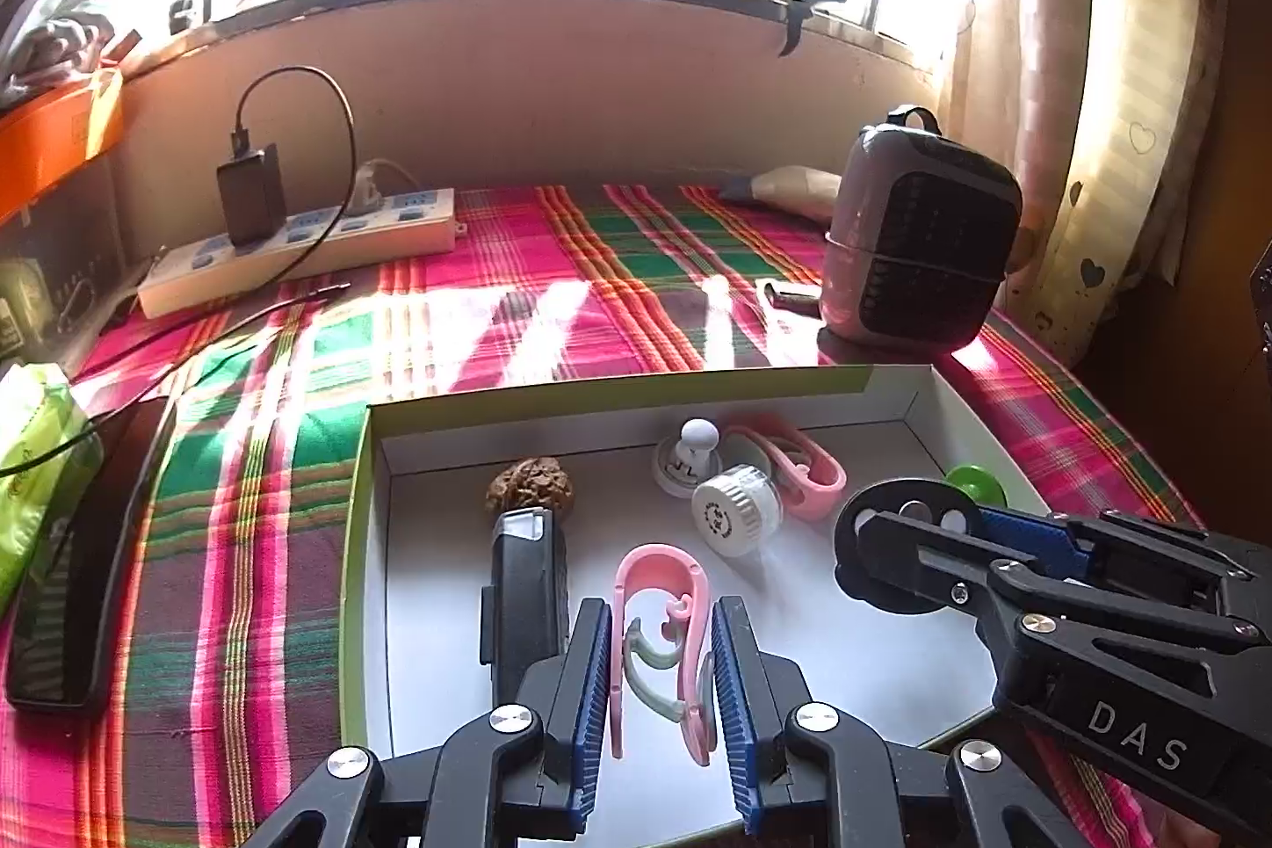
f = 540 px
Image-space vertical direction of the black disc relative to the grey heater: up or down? Down
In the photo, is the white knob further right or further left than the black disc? Left
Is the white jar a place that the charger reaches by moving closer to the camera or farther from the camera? Closer
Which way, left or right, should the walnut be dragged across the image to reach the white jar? Right
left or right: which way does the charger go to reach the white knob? Right
